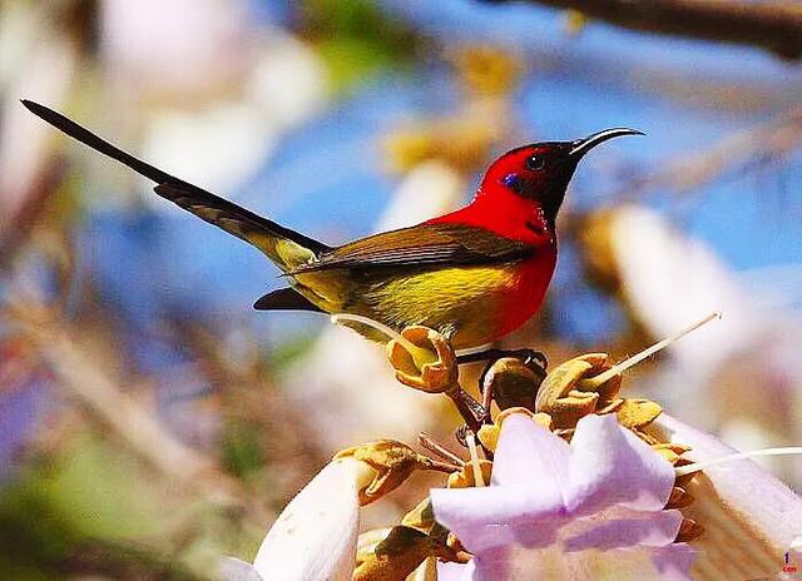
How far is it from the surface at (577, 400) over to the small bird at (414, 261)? The direct distance between the surface at (577, 400) and the small bird at (414, 261) works out to 7.5 centimetres.
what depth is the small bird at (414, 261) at In camera coordinates, the small bird at (414, 261) has a depth of 38.1 centimetres.
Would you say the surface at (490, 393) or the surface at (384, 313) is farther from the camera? Out of the surface at (490, 393) and the surface at (384, 313), the one further from the camera is the surface at (384, 313).
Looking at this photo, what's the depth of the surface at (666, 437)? Looking through the camera, the surface at (666, 437) is about 32.7 centimetres away.
